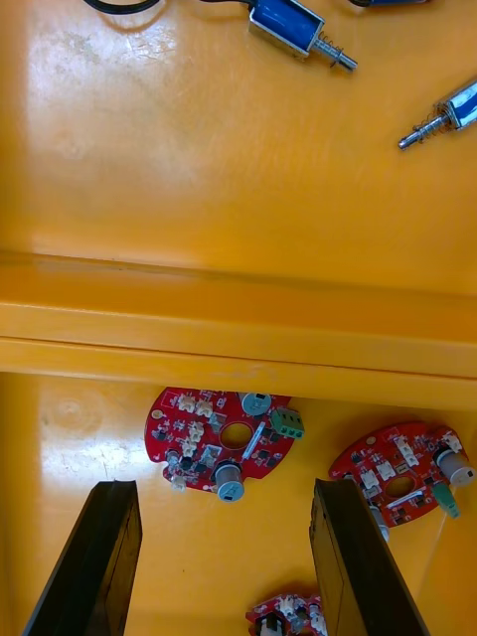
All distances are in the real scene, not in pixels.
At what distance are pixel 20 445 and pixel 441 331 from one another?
24.9 cm

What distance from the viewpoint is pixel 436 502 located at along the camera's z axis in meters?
0.255

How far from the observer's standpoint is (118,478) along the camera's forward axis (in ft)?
0.832

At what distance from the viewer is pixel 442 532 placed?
0.268 meters

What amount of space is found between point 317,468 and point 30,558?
21.3cm

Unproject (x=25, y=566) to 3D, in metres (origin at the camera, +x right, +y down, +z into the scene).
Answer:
(-0.146, 0.186, 0.277)

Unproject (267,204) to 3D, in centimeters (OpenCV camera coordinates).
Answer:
(2.0, -5.4, 20.2)

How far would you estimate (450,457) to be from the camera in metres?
0.229

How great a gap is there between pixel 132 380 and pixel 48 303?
45 mm

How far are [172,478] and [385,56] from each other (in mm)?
254

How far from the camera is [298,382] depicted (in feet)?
0.529

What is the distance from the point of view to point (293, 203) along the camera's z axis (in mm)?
202

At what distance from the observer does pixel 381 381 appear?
161 millimetres

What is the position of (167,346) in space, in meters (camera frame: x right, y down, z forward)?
(-0.025, 0.015, 0.156)

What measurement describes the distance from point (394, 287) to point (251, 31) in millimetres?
146

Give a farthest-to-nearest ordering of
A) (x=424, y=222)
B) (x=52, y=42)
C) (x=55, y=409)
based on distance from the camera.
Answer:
(x=55, y=409), (x=424, y=222), (x=52, y=42)

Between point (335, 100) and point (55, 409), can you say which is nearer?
point (335, 100)

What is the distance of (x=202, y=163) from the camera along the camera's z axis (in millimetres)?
196

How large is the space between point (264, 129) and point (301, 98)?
0.022 m

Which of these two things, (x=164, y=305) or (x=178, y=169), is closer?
(x=164, y=305)

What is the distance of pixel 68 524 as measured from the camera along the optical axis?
0.265 m

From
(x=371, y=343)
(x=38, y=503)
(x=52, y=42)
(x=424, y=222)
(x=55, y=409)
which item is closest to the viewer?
(x=371, y=343)

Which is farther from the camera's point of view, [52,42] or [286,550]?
[286,550]
